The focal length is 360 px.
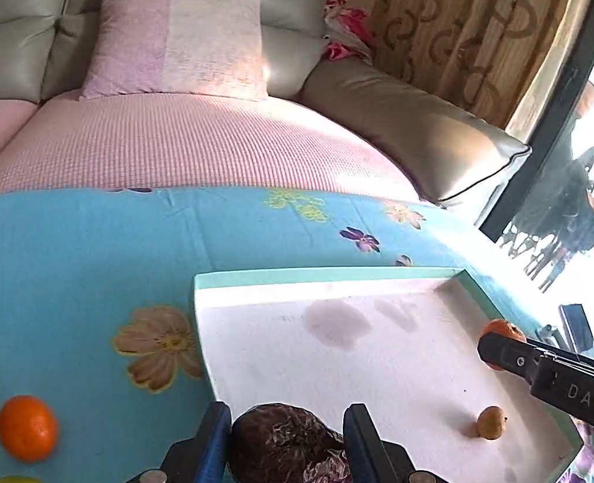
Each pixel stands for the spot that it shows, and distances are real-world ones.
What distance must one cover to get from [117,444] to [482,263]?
0.492m

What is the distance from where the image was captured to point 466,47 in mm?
865

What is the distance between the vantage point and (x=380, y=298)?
317 millimetres

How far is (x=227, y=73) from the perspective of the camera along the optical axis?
0.699m

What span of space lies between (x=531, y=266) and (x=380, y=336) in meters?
1.337

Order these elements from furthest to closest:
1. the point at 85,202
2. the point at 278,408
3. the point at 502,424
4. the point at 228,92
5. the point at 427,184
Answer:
the point at 228,92 > the point at 427,184 > the point at 85,202 > the point at 502,424 > the point at 278,408

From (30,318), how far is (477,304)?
0.405 m

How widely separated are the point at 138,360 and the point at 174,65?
64.1 centimetres

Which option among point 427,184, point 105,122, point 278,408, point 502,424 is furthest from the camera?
point 427,184

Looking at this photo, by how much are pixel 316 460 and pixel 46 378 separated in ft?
0.561

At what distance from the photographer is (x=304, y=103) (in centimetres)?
96.7

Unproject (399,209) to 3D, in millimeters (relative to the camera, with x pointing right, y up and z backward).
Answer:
(149, 51, -513)

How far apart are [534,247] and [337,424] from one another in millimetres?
1442

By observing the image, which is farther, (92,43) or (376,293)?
(92,43)

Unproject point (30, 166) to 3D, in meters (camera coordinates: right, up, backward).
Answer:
(-0.335, 0.117, -0.362)

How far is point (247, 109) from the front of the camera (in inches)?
26.09

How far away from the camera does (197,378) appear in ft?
0.662

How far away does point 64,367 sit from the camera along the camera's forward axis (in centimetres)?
17.5

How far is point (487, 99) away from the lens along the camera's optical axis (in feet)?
2.666

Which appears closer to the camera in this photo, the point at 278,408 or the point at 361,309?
the point at 278,408

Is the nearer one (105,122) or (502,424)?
(502,424)

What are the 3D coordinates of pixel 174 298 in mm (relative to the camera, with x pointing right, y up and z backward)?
(-91, -40, -252)

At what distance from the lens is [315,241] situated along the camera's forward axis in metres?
0.365
